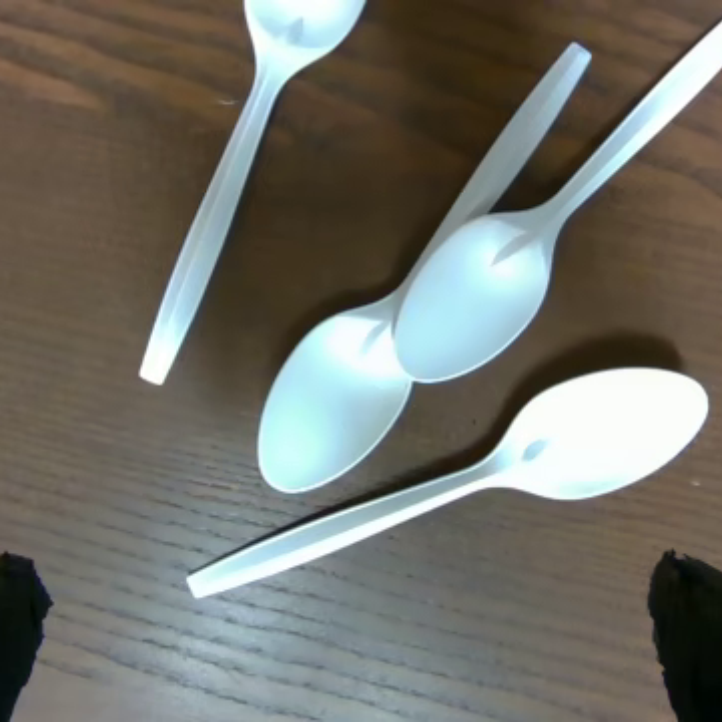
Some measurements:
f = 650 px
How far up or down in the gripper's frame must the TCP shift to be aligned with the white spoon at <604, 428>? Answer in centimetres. 3.2 cm down.
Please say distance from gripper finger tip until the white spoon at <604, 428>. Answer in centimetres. 13.0 cm.
